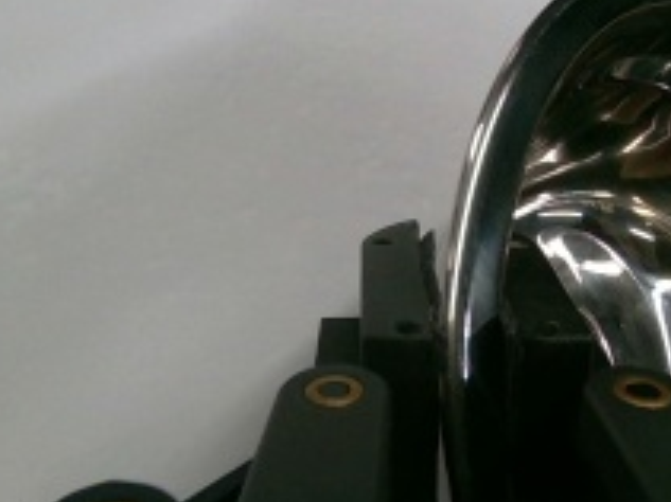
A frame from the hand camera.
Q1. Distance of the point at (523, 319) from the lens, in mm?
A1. 78 millimetres

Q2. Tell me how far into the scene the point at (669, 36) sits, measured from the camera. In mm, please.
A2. 131 millimetres

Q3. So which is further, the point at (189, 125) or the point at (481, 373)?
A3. The point at (189, 125)

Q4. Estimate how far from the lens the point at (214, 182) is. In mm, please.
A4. 146 millimetres

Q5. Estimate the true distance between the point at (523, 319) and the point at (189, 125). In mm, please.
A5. 94 millimetres

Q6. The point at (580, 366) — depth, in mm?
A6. 75 millimetres

